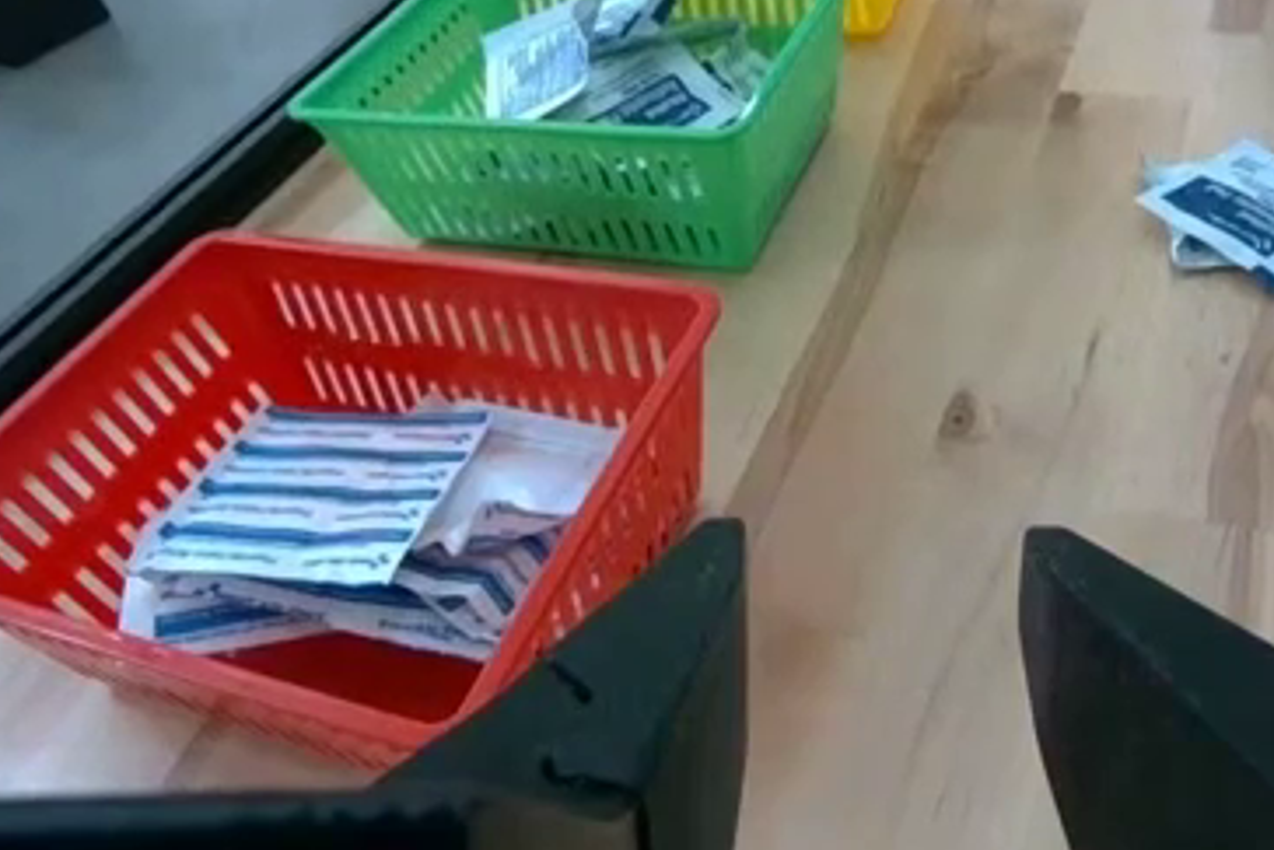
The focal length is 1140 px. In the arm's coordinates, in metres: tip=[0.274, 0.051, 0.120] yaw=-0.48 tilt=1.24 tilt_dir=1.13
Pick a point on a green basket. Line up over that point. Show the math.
Green basket: pixel (652, 194)
Where the gripper would land: below the image
Error right in the image ≈ -0.059 m
Error up in the image ≈ 0.207 m
Image right, in the arm's axes = (cos(yaw), sin(yaw)) = (cos(-0.48), sin(-0.48)) = (0.887, -0.462)
Image up, in the arm's axes = (-sin(yaw), cos(yaw)) = (0.462, 0.887)
Move = error right × image right + error up × image up = -0.059 × (0.887, -0.462) + 0.207 × (0.462, 0.887) = (0.043, 0.211) m
New position = tip + move = (0.274, 0.051) + (0.043, 0.211) = (0.317, 0.262) m
Length of the move = √(0.043² + 0.211²) = 0.215 m
Lined up already (within 0.02 m)? 0.215 ≥ 0.02, so no
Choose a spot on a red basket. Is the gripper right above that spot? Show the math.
Red basket: pixel (271, 323)
Where the gripper would land: below the image
Error right in the image ≈ -0.160 m
Error up in the image ≈ 0.169 m
Image right, in the arm's axes = (cos(yaw), sin(yaw)) = (cos(-0.48), sin(-0.48)) = (0.887, -0.462)
Image up, in the arm's axes = (-sin(yaw), cos(yaw)) = (0.462, 0.887)
Move = error right × image right + error up × image up = -0.160 × (0.887, -0.462) + 0.169 × (0.462, 0.887) = (-0.064, 0.224) m
New position = tip + move = (0.274, 0.051) + (-0.064, 0.224) = (0.210, 0.275) m
Length of the move = √((-0.064)² + 0.224²) = 0.233 m
Lined up (within 0.02 m)? 0.233 ≥ 0.02, so no
